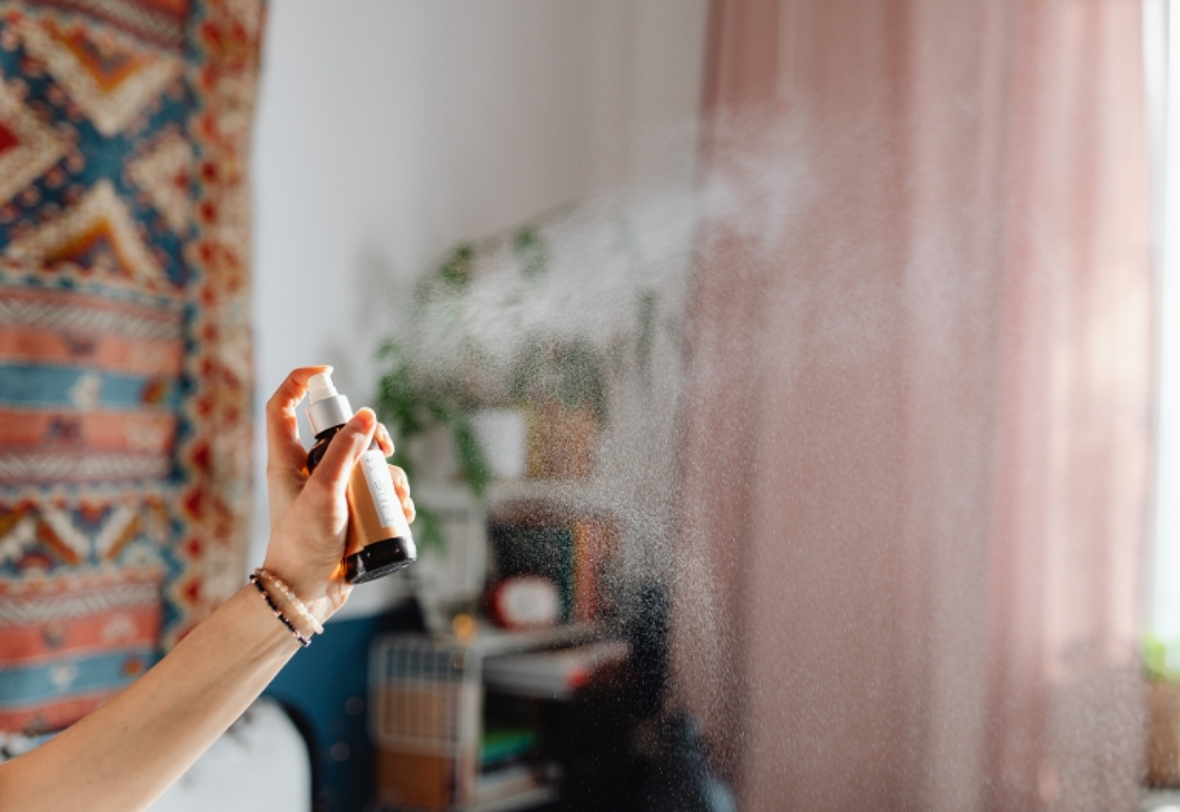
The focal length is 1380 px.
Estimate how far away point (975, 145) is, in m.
1.09
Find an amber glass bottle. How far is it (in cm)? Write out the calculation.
Position in the image: (365, 493)
Endpoints: (318, 375), (390, 572)
Size in the image = √((390 - 318)² + (572 - 375)²) = 210 px
True size ≈ 13.8 cm
Depth = focal length × true size / size in the image = 1380 × 13.8 / 210 = 90.7 cm
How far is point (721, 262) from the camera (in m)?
1.14
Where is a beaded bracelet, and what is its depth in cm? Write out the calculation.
Position in the image: (278, 612)
Endpoints: (250, 577), (307, 646)
Size in the image = √((307 - 250)² + (646 - 577)²) = 89 px
True size ≈ 6.0 cm
Depth = focal length × true size / size in the image = 1380 × 6.0 / 89 = 93.0 cm
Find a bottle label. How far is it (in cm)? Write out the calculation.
Position in the image: (384, 493)
Endpoints: (367, 452), (402, 536)
Size in the image = √((402 - 367)² + (536 - 452)²) = 91 px
True size ≈ 6.1 cm
Depth = focal length × true size / size in the image = 1380 × 6.1 / 91 = 92.5 cm
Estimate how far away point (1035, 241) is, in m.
1.08
